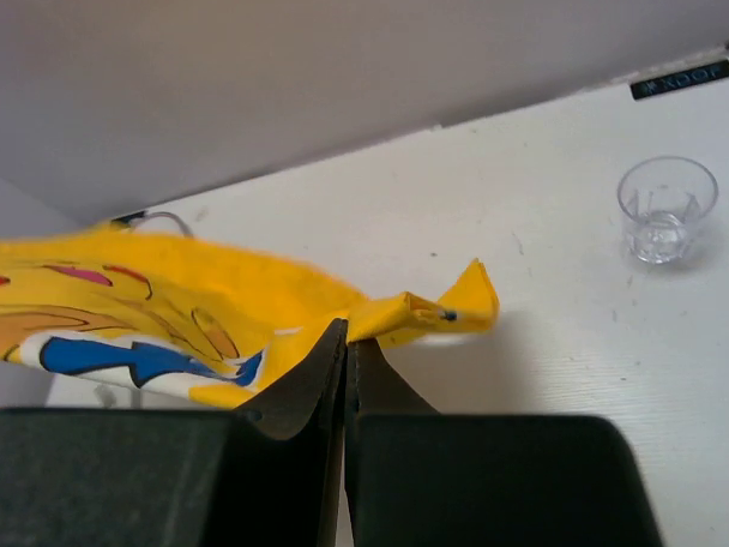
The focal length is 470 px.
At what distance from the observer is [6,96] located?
2.339 ft

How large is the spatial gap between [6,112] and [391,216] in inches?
24.78

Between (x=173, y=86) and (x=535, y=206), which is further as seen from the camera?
(x=173, y=86)

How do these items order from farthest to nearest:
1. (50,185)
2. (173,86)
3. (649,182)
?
(50,185) → (173,86) → (649,182)

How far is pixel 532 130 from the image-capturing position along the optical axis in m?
0.647

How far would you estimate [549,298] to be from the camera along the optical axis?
53.3cm

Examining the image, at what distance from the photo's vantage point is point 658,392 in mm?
448

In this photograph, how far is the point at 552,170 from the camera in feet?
1.984

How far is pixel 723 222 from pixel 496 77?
33.8 centimetres

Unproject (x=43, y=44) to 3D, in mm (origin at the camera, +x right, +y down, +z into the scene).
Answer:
(-431, -307, 634)

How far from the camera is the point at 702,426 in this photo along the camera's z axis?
42.2 centimetres

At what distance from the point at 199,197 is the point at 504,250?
0.588 m

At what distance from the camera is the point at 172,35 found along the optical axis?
2.016 feet

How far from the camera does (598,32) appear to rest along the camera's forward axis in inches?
23.20

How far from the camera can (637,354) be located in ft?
1.545

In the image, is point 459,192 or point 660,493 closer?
point 660,493

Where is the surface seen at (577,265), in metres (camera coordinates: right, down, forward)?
(0.245, -0.009, 0.536)

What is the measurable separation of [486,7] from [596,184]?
0.830ft

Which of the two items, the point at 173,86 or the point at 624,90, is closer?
the point at 624,90

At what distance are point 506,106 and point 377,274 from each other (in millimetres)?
323

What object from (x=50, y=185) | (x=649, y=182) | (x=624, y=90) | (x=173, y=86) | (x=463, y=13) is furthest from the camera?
(x=50, y=185)

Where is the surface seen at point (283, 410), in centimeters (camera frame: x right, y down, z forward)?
(-1.3, 2.3, 7.8)

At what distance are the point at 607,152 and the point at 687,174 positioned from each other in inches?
5.44
